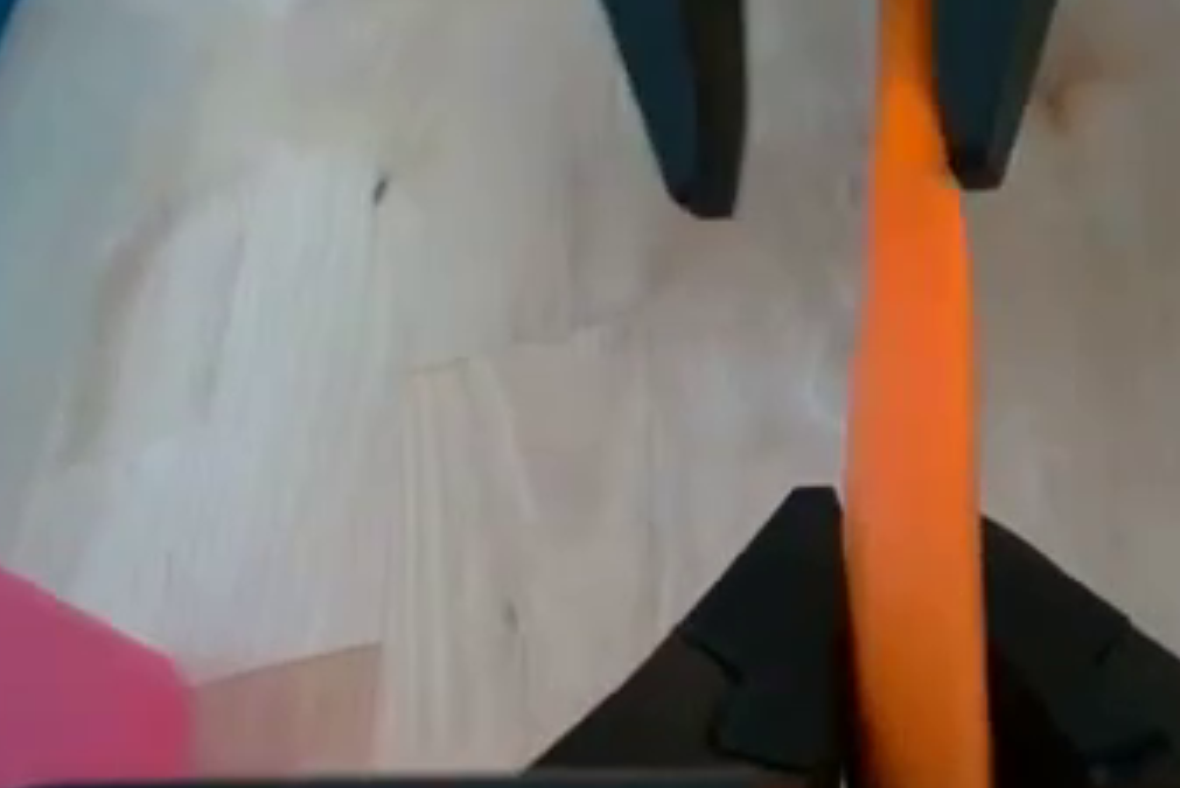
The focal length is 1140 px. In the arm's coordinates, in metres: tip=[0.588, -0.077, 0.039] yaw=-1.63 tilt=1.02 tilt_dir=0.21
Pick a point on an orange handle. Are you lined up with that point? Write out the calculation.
Orange handle: at (905, 632)
Where the gripper would land if lowered vertically: (944, 641)
Error right in the picture ≈ 0.012 m, ignoring height (the point only appears left of the landing spot because of the viewpoint)
Error up in the picture ≈ -0.021 m
Picture right, in the arm's axes = (cos(yaw), sin(yaw)) = (cos(-1.63), sin(-1.63)) = (-0.059, -0.998)
Picture up, in the arm's axes = (-sin(yaw), cos(yaw)) = (0.998, -0.059)
Move = error right × picture right + error up × picture up = 0.012 × (-0.059, -0.998) + (-0.021) × (0.998, -0.059) = (-0.022, -0.011) m
Goal = tip + move = (0.588, -0.077) + (-0.022, -0.011) = (0.566, -0.088) m
Length of the move = √((-0.022)² + (-0.011)²) = 0.025 m
Lined up (within 0.02 m)? 0.025 ≥ 0.02, so no
